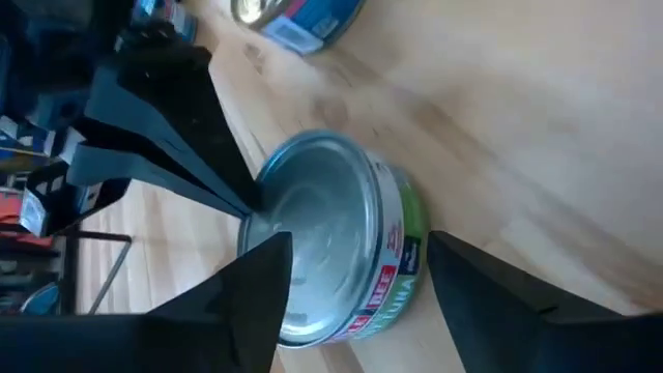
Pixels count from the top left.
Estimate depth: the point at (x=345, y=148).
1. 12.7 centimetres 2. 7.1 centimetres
1

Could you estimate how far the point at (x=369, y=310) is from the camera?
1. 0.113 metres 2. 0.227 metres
1

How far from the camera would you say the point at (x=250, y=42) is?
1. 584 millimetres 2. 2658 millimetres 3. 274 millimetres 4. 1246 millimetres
3

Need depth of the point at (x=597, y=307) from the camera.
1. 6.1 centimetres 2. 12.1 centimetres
1

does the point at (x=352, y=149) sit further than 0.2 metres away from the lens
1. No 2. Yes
1

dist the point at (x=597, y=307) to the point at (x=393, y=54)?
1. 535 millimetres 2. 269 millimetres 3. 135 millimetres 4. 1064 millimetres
3

